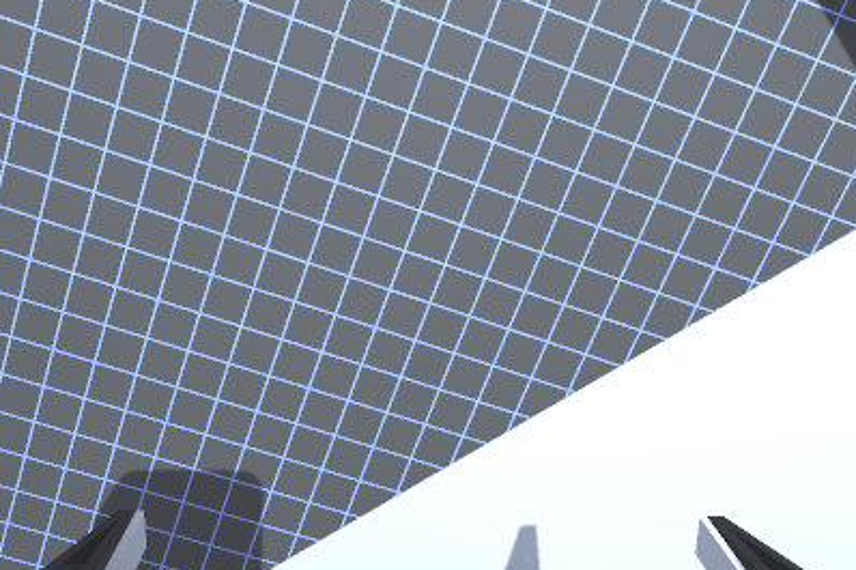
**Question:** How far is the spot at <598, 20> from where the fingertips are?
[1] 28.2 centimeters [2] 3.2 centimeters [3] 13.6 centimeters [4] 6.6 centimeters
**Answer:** [3]

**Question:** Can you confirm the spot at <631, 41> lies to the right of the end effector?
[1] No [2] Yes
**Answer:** [2]

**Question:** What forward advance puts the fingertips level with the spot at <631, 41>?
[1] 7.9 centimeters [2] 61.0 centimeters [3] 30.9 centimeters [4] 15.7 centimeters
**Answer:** [1]

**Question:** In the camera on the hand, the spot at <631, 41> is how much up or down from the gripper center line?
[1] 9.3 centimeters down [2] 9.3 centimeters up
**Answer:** [2]

